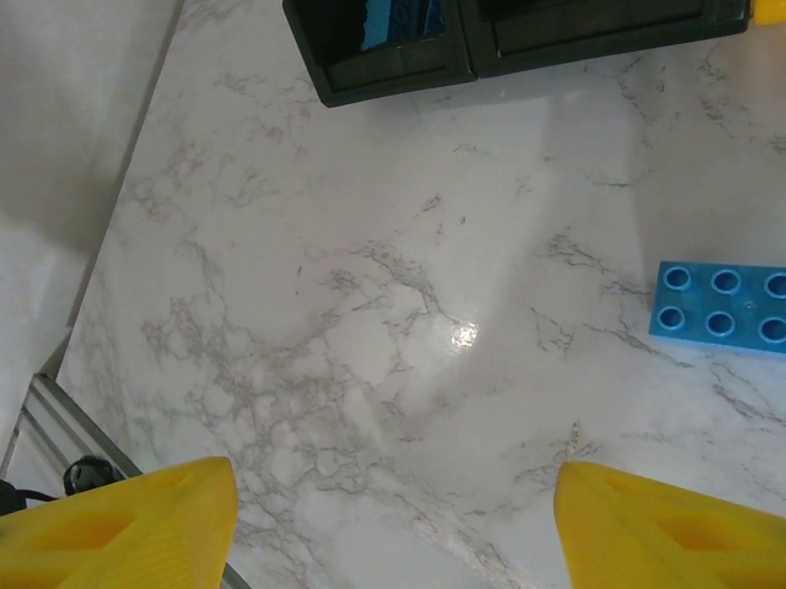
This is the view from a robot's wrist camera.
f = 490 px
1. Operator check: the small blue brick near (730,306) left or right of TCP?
right
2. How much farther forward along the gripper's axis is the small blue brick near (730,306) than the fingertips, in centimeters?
9.3 centimeters
